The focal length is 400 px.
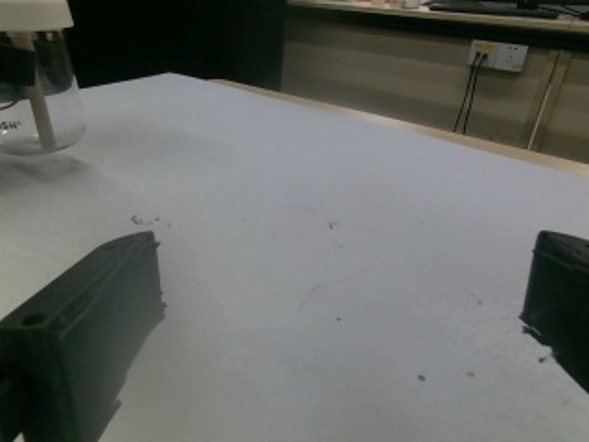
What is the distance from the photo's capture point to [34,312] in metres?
0.063

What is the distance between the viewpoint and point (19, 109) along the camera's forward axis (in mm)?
282

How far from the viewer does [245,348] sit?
17.8cm

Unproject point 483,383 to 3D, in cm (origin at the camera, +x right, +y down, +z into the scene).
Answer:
(7.9, 6.8, 16.4)

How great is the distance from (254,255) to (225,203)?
6.8 cm

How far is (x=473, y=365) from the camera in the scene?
17.2cm

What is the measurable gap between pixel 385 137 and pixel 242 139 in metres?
0.151

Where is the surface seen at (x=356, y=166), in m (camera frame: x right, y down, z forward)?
(0.055, -0.048, 0.354)

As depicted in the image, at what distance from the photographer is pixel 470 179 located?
337 mm

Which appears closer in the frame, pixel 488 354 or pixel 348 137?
pixel 488 354

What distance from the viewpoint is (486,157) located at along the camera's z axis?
38.2cm

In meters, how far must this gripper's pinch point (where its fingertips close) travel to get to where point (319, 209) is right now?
0.177

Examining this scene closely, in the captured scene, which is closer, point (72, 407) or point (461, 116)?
point (72, 407)

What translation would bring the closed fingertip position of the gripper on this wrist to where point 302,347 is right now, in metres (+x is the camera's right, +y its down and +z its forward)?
(-0.008, 0.050, 0.068)

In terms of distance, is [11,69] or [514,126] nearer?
[11,69]

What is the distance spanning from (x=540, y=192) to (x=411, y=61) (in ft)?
4.159

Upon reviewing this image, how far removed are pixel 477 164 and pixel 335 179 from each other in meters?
0.140

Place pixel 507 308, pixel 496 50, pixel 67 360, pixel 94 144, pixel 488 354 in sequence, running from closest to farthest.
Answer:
pixel 67 360
pixel 488 354
pixel 507 308
pixel 94 144
pixel 496 50

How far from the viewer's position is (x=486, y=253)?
0.244 m

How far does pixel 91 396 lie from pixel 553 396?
17.2 centimetres

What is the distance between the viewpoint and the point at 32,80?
269mm

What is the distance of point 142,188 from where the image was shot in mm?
308

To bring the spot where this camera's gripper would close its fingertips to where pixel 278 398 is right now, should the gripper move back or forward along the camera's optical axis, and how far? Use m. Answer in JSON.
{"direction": "forward", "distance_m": 0.045}

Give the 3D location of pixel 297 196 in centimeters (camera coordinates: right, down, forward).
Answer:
(0.2, -1.9, 30.4)

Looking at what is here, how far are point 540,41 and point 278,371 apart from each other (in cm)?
143.6

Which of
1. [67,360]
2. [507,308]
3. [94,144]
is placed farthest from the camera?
[94,144]

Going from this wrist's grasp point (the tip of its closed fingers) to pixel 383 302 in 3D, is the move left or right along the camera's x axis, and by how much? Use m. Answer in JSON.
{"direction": "right", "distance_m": 0.034}
